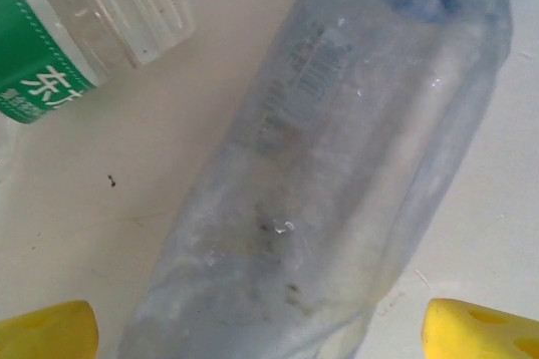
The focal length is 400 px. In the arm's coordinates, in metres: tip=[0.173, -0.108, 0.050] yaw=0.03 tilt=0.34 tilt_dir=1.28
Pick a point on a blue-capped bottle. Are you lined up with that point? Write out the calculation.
Blue-capped bottle: at (302, 222)
Where the gripper would land: (250, 282)
Offset right in the image ≈ 0.016 m
Offset up in the image ≈ 0.018 m
Image right, in the arm's axes = (cos(yaw), sin(yaw)) = (cos(0.03), sin(0.03)) = (1.000, 0.030)
Image up, in the arm's axes = (-sin(yaw), cos(yaw)) = (-0.030, 1.000)
Move = offset right × image right + offset up × image up = 0.016 × (1.000, 0.030) + 0.018 × (-0.030, 1.000) = (0.015, 0.018) m
Goal = tip + move = (0.173, -0.108) + (0.015, 0.018) = (0.188, -0.090) m
Distance to move = √(0.015² + 0.018²) = 0.023 m
Lined up (within 0.02 m)? 0.023 ≥ 0.02, so no
